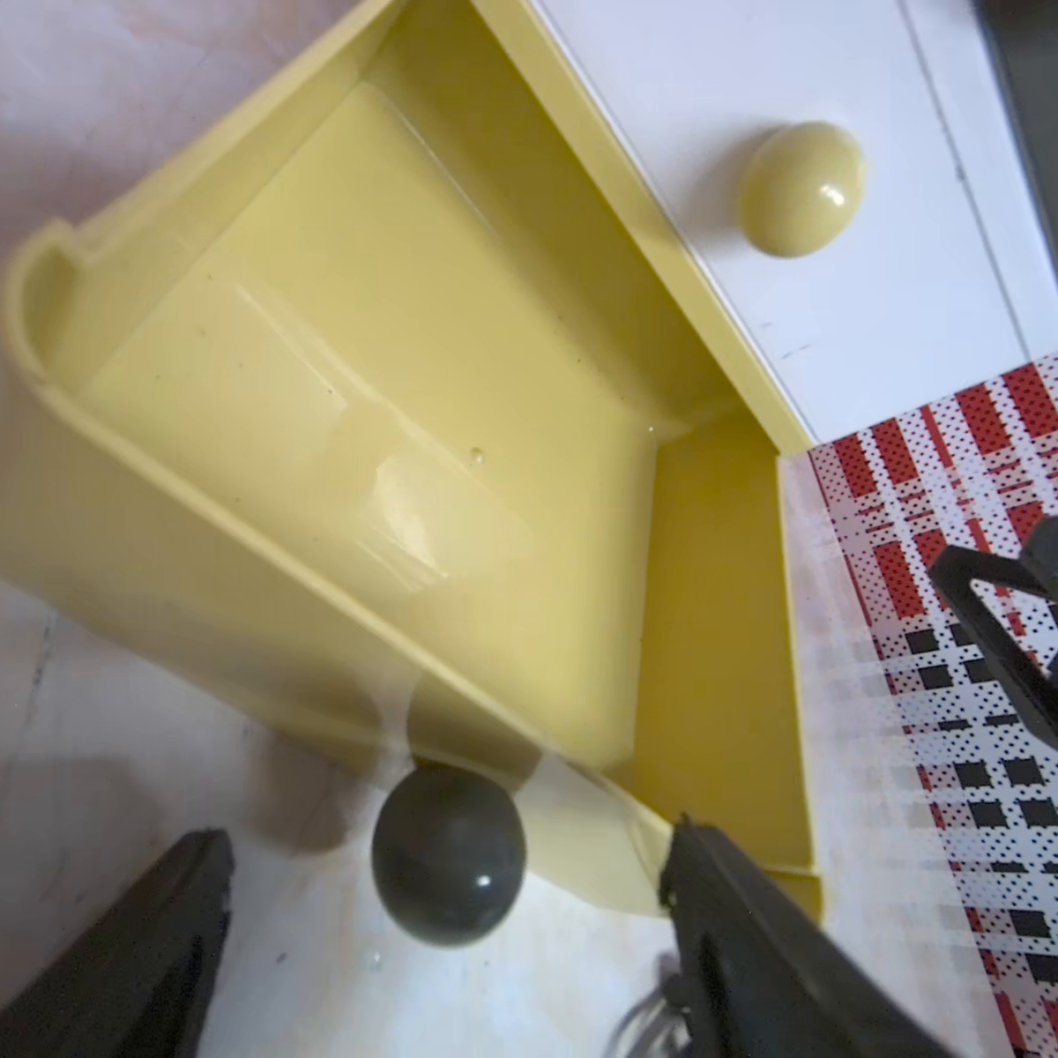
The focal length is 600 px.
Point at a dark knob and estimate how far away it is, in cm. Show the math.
Location: (448, 853)
Edge pixels: (373, 835), (522, 878)
Size in pixels = √((522 - 373)² + (878 - 835)²) = 155 px
Actual size ≈ 2.7 cm
Distance from the camera = focal length × actual size / size in pixels = 600 × 2.7 / 155 = 10.5 cm
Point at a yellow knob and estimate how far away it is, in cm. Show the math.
Location: (806, 170)
Edge pixels: (746, 167), (855, 211)
Size in pixels = √((855 - 746)² + (211 - 167)²) = 118 px
Actual size ≈ 2.7 cm
Distance from the camera = focal length × actual size / size in pixels = 600 × 2.7 / 118 = 13.7 cm
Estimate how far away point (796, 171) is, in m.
0.141
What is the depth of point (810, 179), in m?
0.140
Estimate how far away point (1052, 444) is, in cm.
50.2
